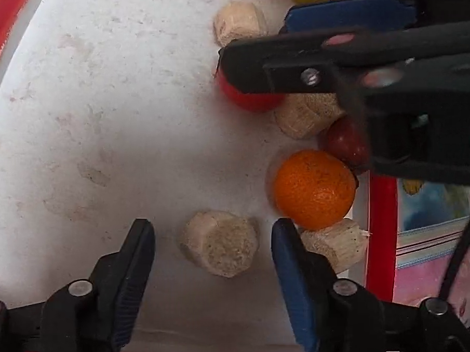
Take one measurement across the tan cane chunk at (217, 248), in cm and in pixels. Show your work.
Actual size ~ 2.3 cm
Edge pixels: (211, 273), (227, 211)
Size in pixels = sqrt((227 - 211)**2 + (273 - 211)**2) = 64 px
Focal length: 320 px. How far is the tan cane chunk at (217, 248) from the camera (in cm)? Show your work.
Distance from the camera = focal length * actual size / size in pixels = 320 * 2.3 / 64 = 11.5 cm
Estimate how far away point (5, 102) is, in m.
0.13
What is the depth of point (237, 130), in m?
0.15
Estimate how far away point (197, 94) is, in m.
0.16
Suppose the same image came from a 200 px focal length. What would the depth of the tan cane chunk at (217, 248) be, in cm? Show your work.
Distance from the camera = focal length * actual size / size in pixels = 200 * 2.3 / 64 = 7.2 cm
